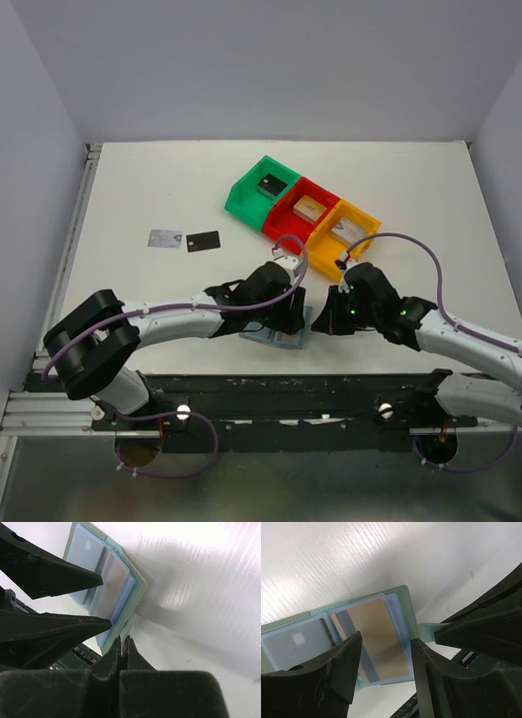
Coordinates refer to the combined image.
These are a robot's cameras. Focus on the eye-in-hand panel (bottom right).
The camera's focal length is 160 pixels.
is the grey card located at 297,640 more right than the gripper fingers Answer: No.
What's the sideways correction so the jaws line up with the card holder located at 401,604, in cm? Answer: Something like 1.4 cm to the right.
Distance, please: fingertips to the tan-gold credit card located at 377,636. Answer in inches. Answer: Looks like 0.4 in.
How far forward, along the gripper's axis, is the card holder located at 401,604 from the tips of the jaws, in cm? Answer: The card holder located at 401,604 is 2.5 cm ahead.
